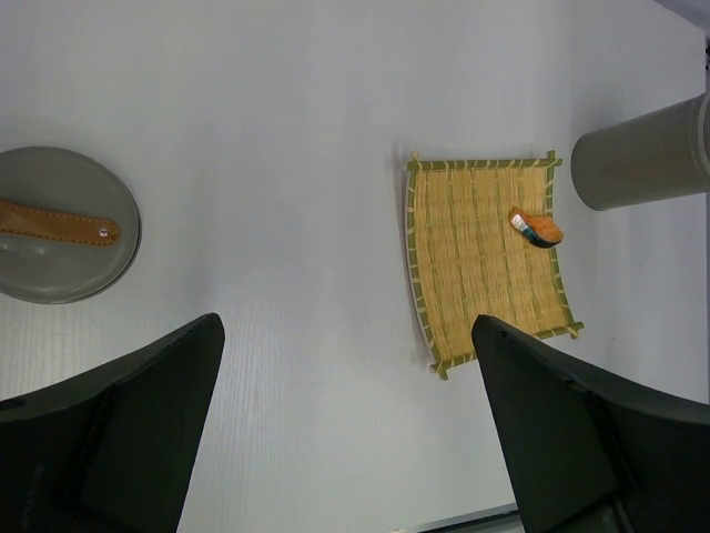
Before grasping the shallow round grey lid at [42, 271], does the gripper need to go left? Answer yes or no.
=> Yes.
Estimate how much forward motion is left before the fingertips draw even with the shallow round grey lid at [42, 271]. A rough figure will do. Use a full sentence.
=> In the pointing direction, the distance still to close between the jaws and the shallow round grey lid at [42, 271] is 10 cm.
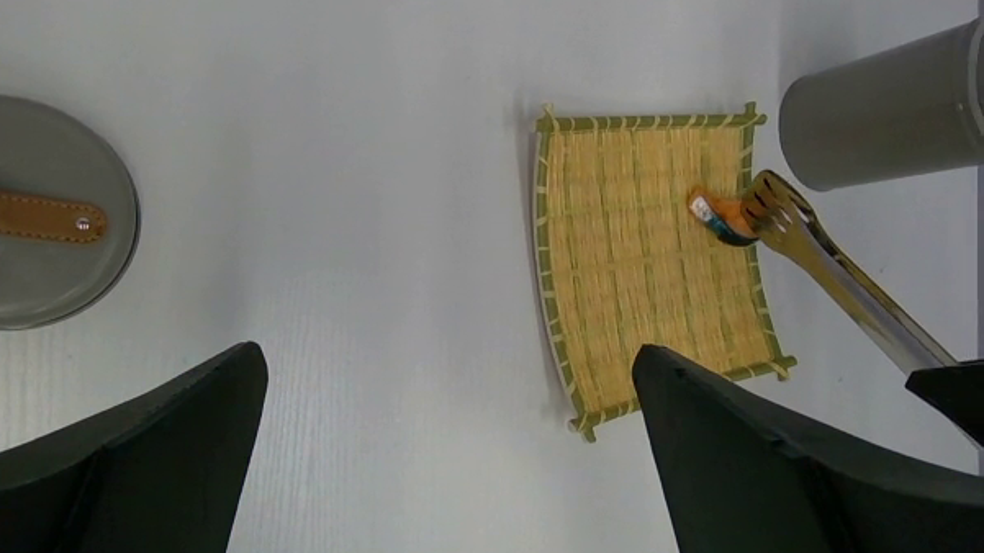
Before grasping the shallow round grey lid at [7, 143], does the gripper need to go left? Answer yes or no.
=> Yes.
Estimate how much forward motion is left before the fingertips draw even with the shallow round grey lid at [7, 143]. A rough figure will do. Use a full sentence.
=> In the pointing direction, the distance still to close between the jaws and the shallow round grey lid at [7, 143] is 15 cm.
